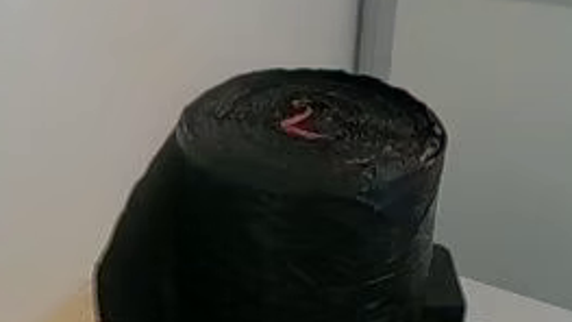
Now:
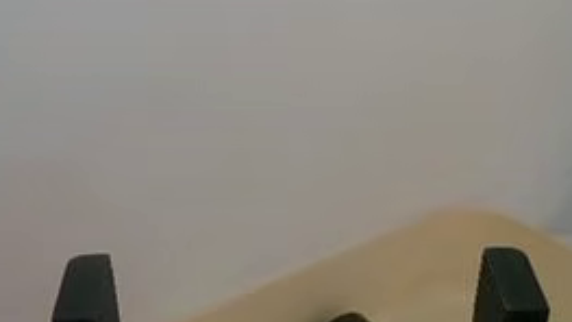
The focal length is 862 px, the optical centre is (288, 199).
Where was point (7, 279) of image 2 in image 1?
out of view
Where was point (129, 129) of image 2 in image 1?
out of view
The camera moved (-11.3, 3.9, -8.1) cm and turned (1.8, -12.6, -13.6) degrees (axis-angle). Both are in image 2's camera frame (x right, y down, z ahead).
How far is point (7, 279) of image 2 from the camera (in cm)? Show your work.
Same point in image 1: out of view, so can't triangulate
Estimated depth ≈ 39.3 cm
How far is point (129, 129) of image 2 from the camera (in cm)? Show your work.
Same point in image 1: out of view, so can't triangulate
Estimated depth ≈ 40.7 cm
